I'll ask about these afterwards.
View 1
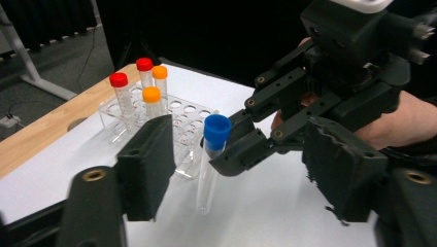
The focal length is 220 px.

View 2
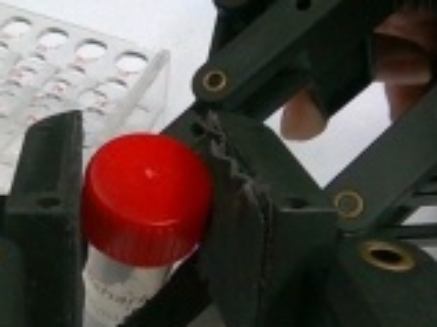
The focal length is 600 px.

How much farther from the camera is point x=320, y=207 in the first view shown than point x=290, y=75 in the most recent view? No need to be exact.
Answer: 6 inches.
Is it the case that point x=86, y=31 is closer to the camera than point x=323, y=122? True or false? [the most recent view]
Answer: False.
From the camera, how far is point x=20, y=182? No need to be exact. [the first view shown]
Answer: About 12 inches.
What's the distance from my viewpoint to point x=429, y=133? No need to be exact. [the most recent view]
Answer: About 4 inches.
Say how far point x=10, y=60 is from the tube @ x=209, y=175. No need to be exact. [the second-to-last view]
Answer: About 92 inches.
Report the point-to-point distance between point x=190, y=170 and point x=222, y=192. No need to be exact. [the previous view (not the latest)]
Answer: About 2 inches.
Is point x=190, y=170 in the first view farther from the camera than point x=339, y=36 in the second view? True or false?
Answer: True.
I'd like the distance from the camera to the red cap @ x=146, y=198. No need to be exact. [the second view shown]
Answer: About 3 inches.
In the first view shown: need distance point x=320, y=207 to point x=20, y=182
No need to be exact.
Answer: About 16 inches.
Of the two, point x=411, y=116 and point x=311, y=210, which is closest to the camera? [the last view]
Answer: Point x=311, y=210.
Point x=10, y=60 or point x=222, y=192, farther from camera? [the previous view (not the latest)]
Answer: Point x=10, y=60.
